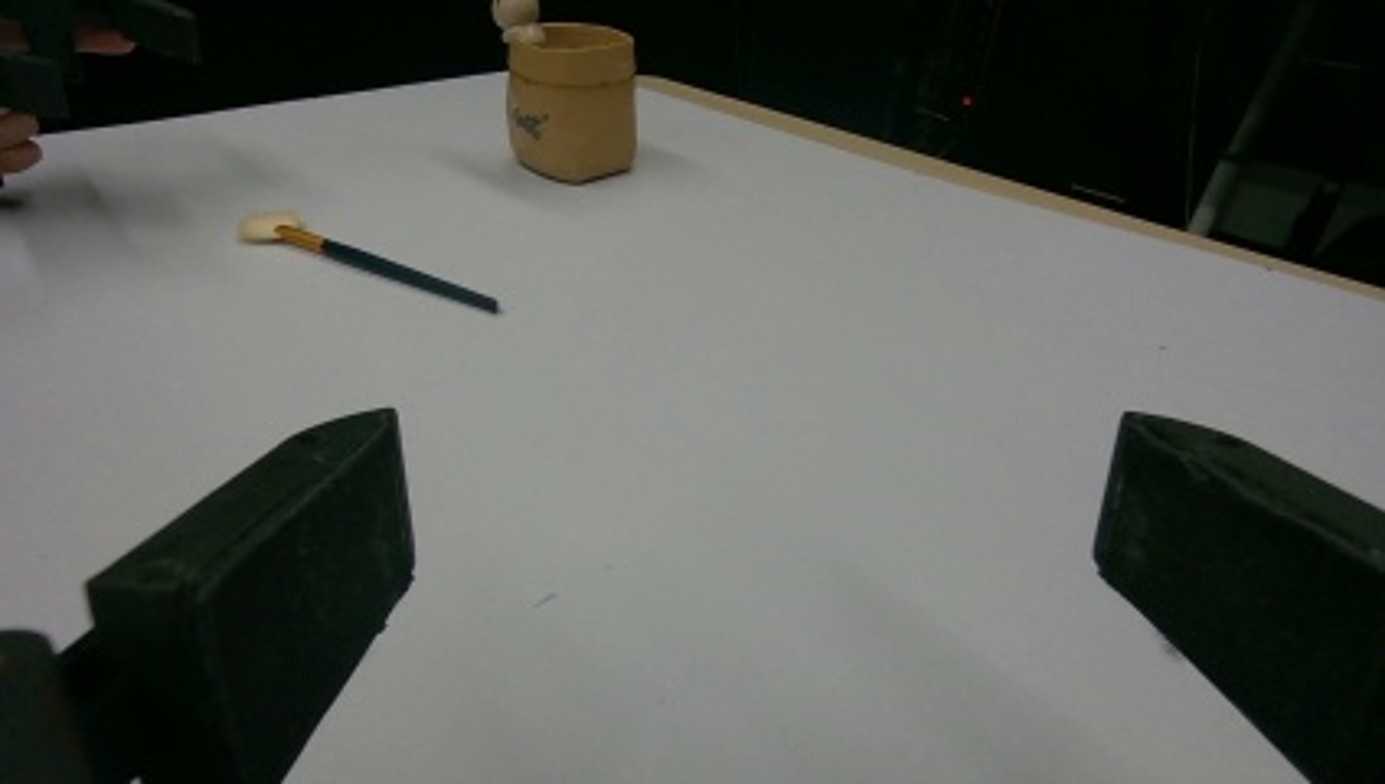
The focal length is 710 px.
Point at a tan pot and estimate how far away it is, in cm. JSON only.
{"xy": [570, 106], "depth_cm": 40.2}
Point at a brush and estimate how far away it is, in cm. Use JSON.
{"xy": [272, 227], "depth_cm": 35.8}
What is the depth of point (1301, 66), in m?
1.218
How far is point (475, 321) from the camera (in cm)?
30.2
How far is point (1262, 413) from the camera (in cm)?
26.1
